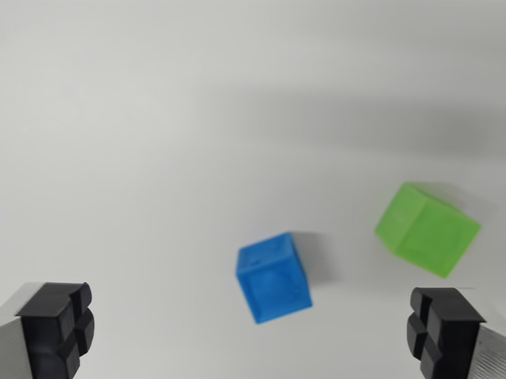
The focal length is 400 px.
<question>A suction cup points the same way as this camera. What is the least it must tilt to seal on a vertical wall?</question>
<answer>76°.</answer>
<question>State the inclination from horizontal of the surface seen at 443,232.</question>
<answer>1°.</answer>
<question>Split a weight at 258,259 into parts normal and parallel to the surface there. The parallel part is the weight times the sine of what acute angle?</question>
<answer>89°.</answer>
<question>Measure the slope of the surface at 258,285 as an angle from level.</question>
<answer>4°.</answer>
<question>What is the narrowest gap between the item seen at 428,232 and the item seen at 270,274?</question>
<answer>7.5 cm.</answer>
